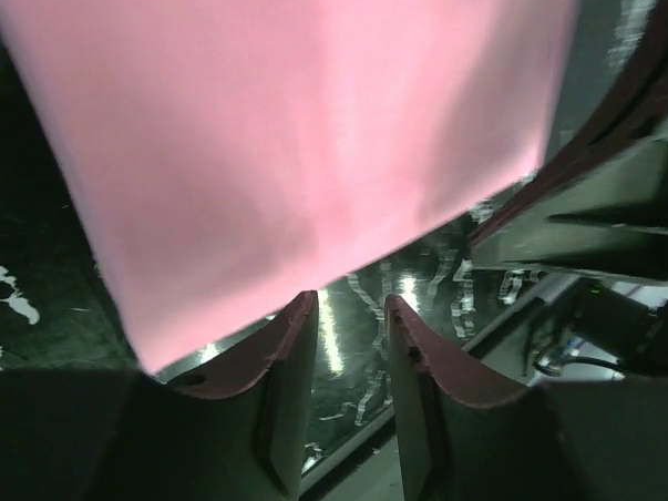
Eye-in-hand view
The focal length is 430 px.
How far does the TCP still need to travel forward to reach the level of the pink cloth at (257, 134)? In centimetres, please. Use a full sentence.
Measured along the approach axis, the fingertips are short of the pink cloth at (257, 134) by 5 centimetres.

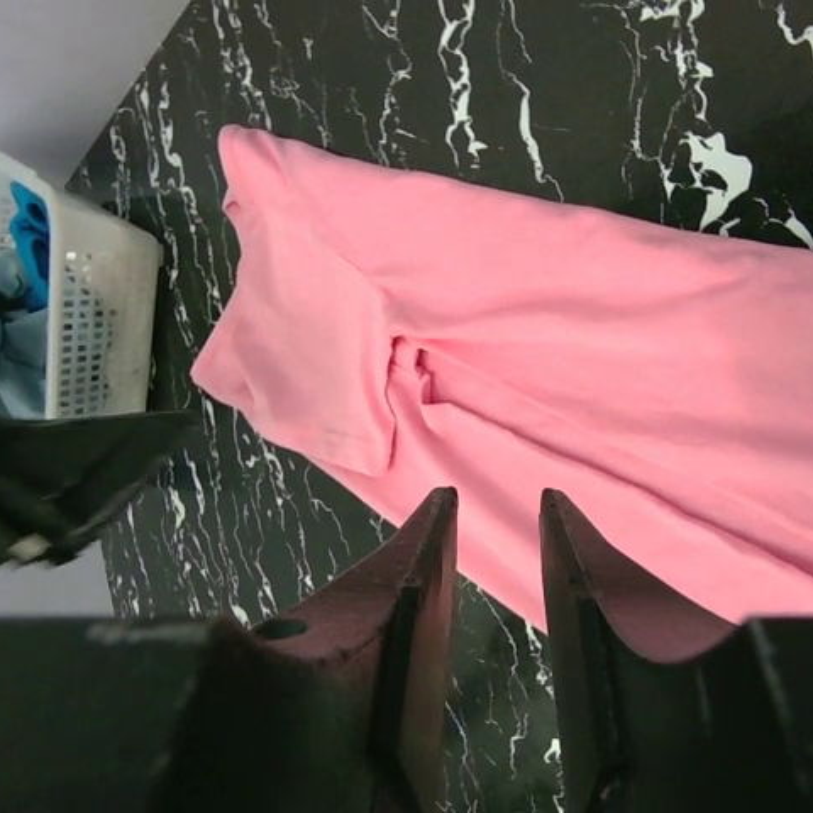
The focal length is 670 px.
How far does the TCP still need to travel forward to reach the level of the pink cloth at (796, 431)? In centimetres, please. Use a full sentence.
Measured along the approach axis, the fingertips are short of the pink cloth at (796, 431) by 9 centimetres.

